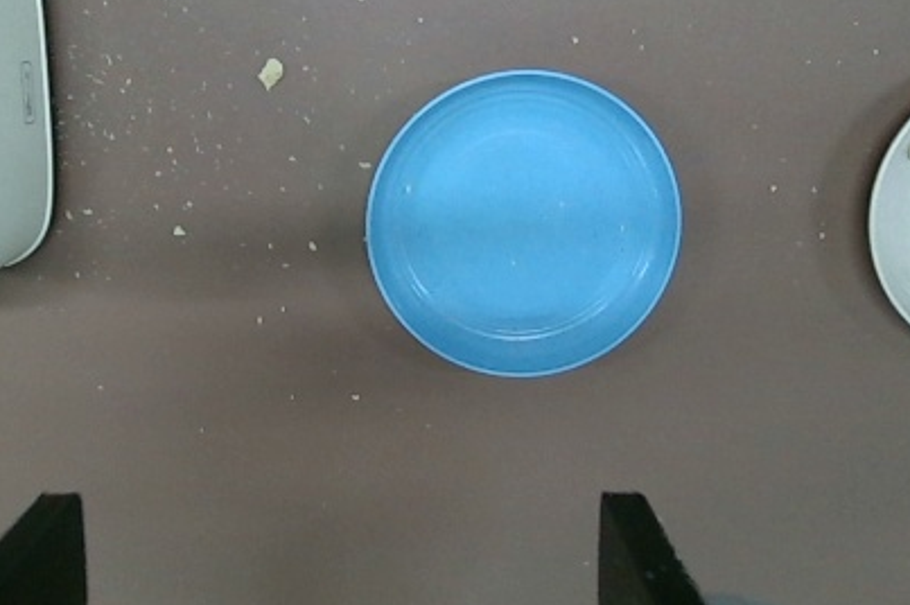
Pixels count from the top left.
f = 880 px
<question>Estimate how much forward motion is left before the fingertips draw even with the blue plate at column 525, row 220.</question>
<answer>409 millimetres</answer>
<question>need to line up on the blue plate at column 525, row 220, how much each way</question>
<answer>91 millimetres right and 1 millimetre up</answer>
